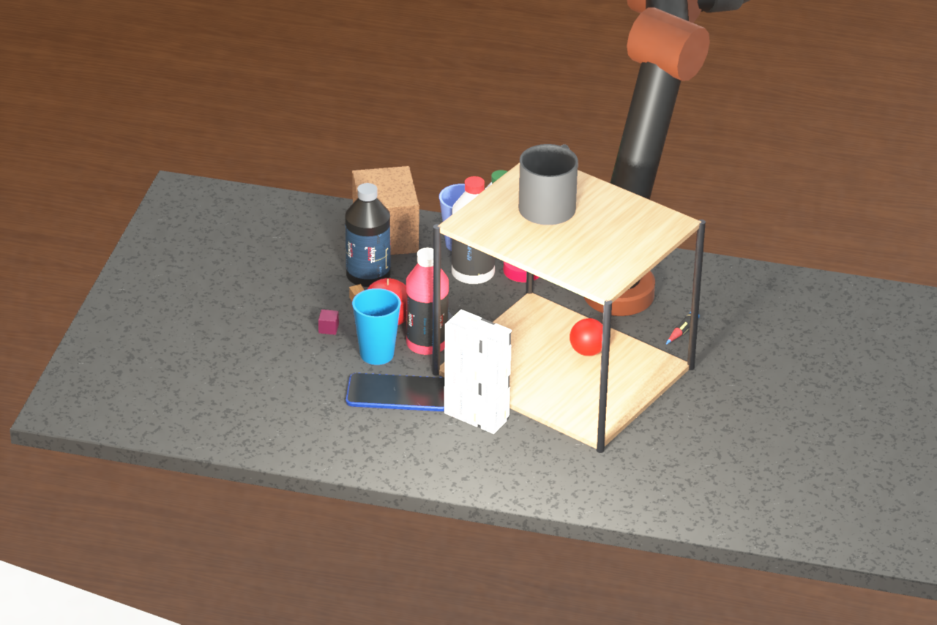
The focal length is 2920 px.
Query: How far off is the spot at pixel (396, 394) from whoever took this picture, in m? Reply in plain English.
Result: By my estimate, the spot at pixel (396, 394) is 4.31 m from the camera.
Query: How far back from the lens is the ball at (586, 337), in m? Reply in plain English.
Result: By my estimate, the ball at (586, 337) is 4.35 m from the camera.
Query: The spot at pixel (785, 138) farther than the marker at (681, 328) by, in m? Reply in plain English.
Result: With the marker at (681, 328) set to zero depth, the spot at pixel (785, 138) sits at 1.94 m.
